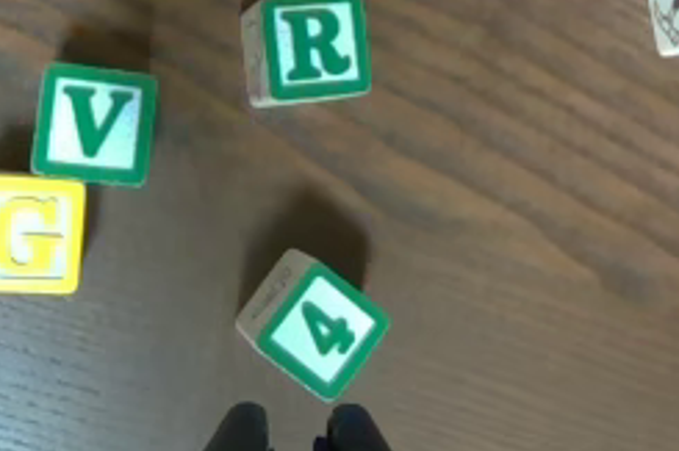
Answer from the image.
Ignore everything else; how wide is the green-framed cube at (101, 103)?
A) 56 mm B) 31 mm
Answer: B
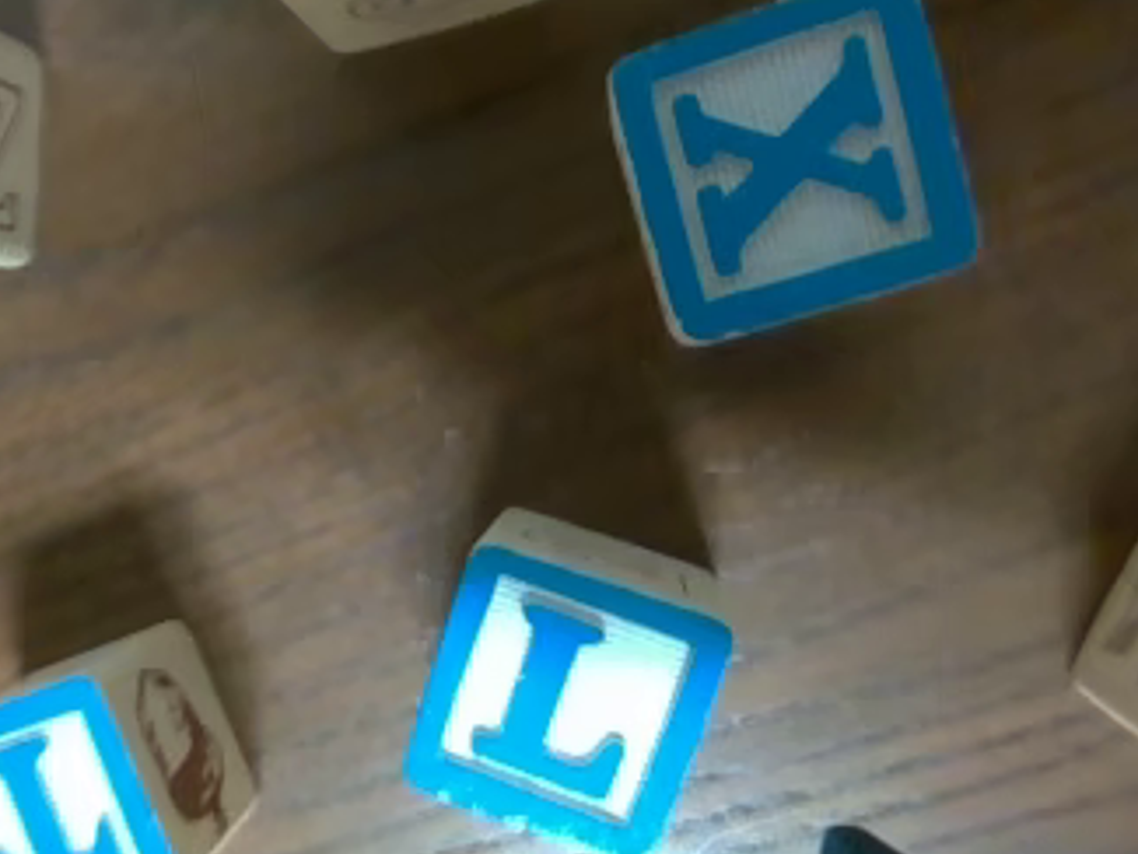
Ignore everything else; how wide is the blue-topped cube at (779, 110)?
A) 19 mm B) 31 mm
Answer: B
